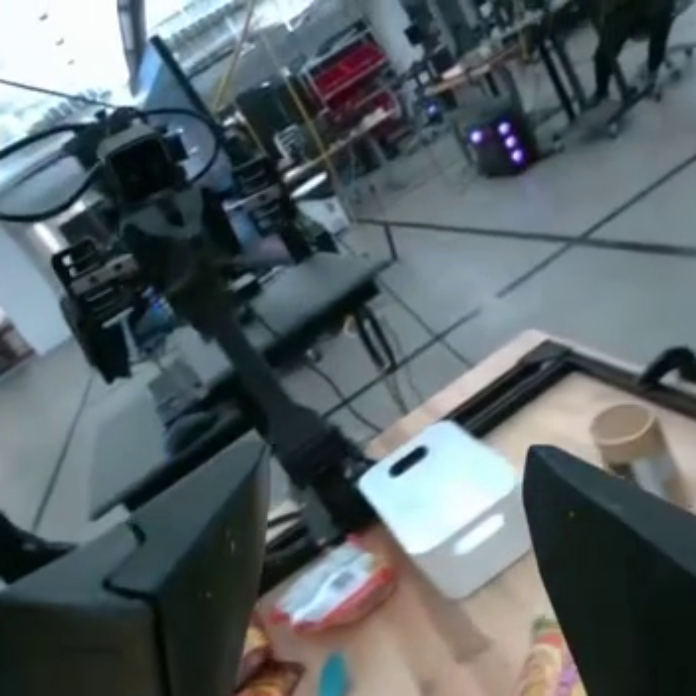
To fit around the white bin, the fingers should spread 5.6 inches.
Looking through the camera, the white bin is about 26.7 inches away.
